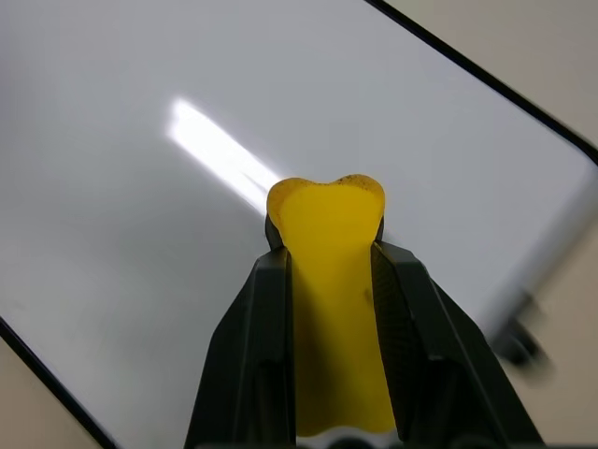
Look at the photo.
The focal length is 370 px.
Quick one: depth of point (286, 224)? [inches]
Point (286, 224) sits about 4 in away.
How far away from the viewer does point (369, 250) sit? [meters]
Roughly 0.10 m from the viewpoint.
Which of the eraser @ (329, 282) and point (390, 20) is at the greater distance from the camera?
I'd go with point (390, 20).
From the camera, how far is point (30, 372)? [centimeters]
I'd say 14 cm.
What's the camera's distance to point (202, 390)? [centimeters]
Around 6 cm.
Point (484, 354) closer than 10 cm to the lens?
yes
